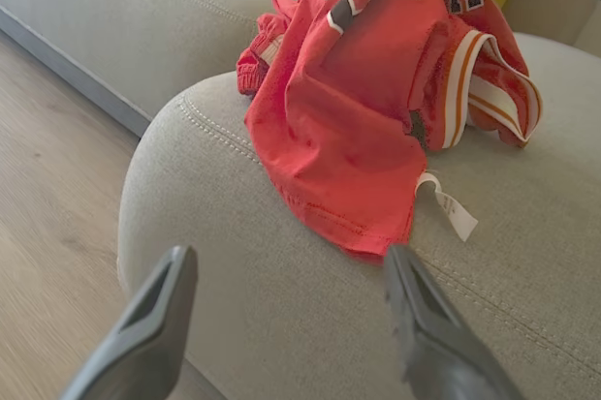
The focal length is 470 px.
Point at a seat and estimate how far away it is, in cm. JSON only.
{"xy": [558, 276], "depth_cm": 31.9}
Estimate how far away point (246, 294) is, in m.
0.384
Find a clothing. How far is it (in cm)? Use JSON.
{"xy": [356, 103], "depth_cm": 33.6}
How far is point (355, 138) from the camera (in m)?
0.337
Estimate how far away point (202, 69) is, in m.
0.716
